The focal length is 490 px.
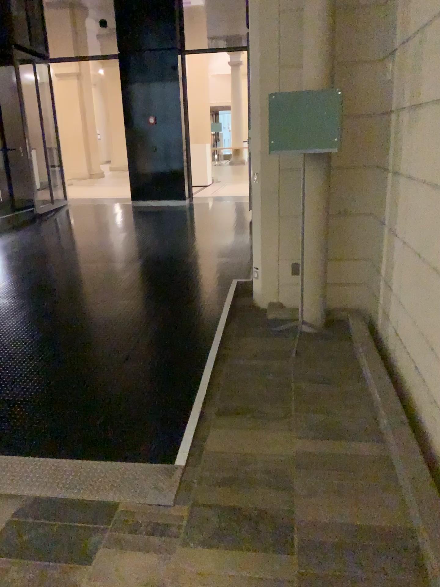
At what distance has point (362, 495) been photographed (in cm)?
215

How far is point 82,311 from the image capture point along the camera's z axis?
13.8ft

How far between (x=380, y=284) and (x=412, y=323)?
2.93 ft

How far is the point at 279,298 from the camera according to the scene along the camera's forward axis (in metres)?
4.39

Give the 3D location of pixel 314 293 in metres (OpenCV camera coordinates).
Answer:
(0.74, 0.01, 3.89)

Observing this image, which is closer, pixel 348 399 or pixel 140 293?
pixel 348 399

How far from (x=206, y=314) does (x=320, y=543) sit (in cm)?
240

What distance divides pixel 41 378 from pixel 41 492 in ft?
3.59

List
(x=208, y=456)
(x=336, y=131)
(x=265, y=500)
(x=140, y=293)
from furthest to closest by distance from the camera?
(x=140, y=293)
(x=336, y=131)
(x=208, y=456)
(x=265, y=500)

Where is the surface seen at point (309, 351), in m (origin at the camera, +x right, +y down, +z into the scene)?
(0.66, 0.44, 3.63)

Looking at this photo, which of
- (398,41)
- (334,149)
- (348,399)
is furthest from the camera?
(334,149)

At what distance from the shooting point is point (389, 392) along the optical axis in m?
2.99

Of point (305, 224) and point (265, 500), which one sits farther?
point (305, 224)

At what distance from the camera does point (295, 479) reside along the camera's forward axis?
2273 mm

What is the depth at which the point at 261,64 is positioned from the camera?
4.00m

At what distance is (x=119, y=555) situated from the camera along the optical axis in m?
1.89

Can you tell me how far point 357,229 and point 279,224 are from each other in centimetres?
69

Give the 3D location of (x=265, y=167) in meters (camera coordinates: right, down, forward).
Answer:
(0.39, -1.07, 4.19)

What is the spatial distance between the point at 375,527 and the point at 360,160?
2.99 metres

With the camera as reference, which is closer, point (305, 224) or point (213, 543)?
point (213, 543)

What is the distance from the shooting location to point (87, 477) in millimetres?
2307

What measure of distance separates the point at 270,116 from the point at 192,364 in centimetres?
184

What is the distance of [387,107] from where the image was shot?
3801mm
